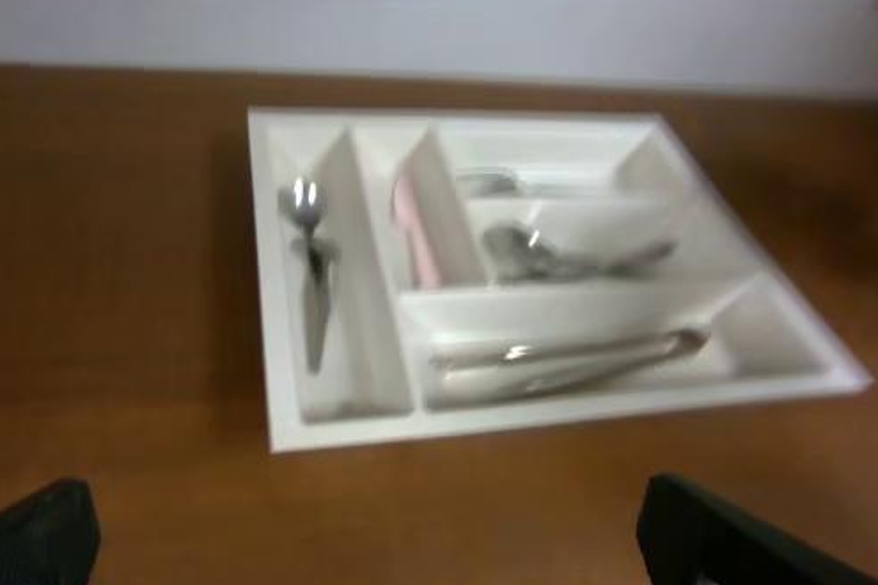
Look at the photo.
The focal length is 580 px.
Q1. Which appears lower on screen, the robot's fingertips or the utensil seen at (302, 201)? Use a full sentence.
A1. The robot's fingertips are lower in the picture.

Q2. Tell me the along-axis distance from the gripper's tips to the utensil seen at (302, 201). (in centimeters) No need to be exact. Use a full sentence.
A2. For the fingertips to be even with the utensil seen at (302, 201), the arm must advance 43 centimeters.

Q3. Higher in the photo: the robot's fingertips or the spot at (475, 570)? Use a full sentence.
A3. In the photo, the robot's fingertips appear higher than the spot at (475, 570).

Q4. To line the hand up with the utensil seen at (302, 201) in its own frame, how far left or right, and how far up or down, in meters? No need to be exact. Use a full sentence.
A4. In gripper coordinates, pointing the fingers straight at the utensil seen at (302, 201) calls for a shift of 0.06 meters left and 0.07 meters down.

